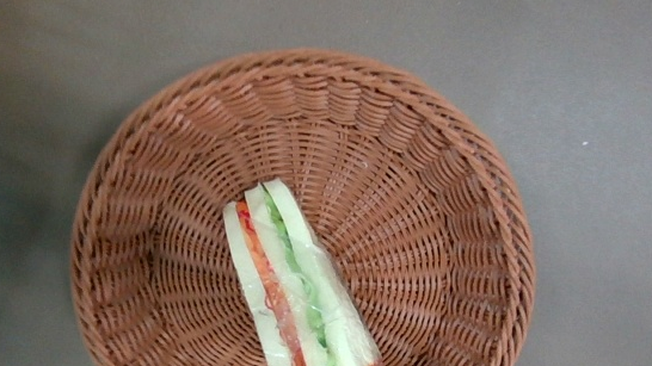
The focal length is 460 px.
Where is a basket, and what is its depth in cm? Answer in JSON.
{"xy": [161, 200], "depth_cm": 32.7}
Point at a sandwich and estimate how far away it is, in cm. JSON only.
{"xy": [296, 306], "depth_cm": 25.2}
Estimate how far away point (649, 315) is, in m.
0.335
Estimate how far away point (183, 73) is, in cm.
31.6
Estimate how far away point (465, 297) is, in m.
0.315
